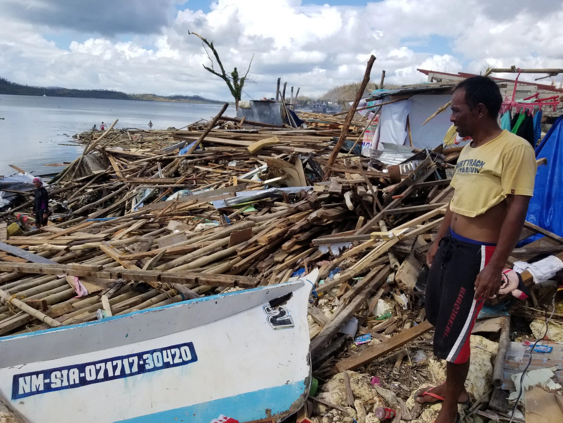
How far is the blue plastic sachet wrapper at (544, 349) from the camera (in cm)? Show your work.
Endpoints: (532, 349), (552, 351)
True size ~ 15.6 cm
Size in pixels = sqrt((552 - 532)**2 + (351 - 349)**2) = 20 px
Focal length ~ 350 px
Depth = focal length * true size / size in pixels = 350 * 15.6 / 20 = 273.0 cm
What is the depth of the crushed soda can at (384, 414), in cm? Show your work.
Endpoints: (374, 412), (395, 413)
True size ~ 15.7 cm
Size in pixels = sqrt((395 - 374)**2 + (413 - 412)**2) = 21 px
Depth = focal length * true size / size in pixels = 350 * 15.7 / 21 = 261.7 cm
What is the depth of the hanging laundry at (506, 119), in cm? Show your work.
Endpoints: (508, 109), (508, 131)
True size ~ 33.0 cm
Size in pixels = 131 - 109 = 22 px
Depth = focal length * true size / size in pixels = 350 * 33.0 / 22 = 525.0 cm
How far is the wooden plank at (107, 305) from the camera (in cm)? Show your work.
Endpoints: (103, 294), (108, 316)
True size ~ 25.2 cm
Size in pixels = sqrt((108 - 103)**2 + (316 - 294)**2) = 23 px
Depth = focal length * true size / size in pixels = 350 * 25.2 / 23 = 383.5 cm
